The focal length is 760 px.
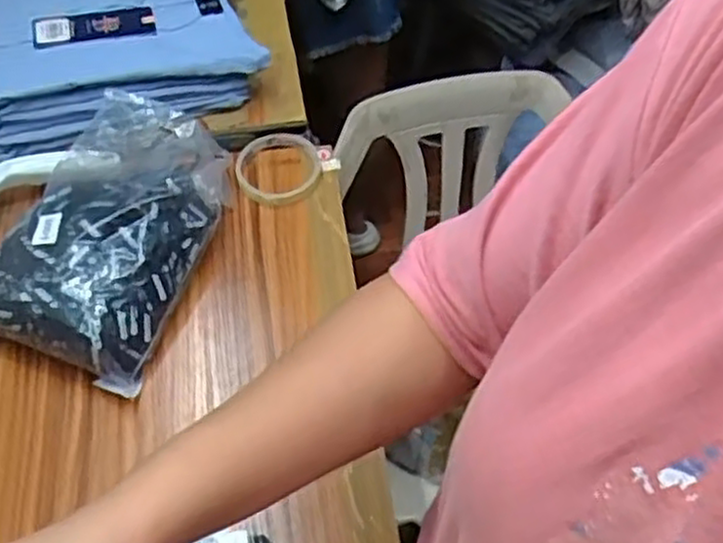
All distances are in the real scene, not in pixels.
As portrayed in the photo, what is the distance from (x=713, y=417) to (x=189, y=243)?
503 millimetres

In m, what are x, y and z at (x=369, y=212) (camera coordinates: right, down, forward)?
(0.018, -0.144, 1.856)

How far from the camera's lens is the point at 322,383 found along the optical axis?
367 millimetres

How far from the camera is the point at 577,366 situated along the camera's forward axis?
0.874ft

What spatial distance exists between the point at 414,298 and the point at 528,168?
0.297ft

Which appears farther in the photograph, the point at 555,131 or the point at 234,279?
the point at 234,279

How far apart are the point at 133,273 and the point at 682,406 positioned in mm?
471

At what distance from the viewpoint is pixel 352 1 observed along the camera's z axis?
1239mm

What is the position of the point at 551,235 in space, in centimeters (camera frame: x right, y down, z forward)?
(8.0, -1.5, 32.6)

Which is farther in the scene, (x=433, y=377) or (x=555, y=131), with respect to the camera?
(x=433, y=377)

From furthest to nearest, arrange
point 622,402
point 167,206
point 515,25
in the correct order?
point 515,25 → point 167,206 → point 622,402

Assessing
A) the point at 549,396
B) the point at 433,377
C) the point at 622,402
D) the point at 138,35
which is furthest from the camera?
the point at 138,35

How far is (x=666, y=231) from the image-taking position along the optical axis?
0.825ft

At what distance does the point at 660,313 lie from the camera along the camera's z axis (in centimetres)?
24.6

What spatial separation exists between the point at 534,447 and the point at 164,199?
46.2 cm

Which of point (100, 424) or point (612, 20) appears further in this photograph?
point (612, 20)

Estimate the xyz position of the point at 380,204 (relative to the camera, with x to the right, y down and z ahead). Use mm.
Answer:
(45, -164, 1875)

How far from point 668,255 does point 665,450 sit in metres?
0.061

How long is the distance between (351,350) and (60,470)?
315 millimetres

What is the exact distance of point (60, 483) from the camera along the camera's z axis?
0.567m

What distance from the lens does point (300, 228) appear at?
2.394 feet

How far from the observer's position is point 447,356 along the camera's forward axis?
39.8 centimetres

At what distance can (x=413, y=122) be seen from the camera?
1.017 metres
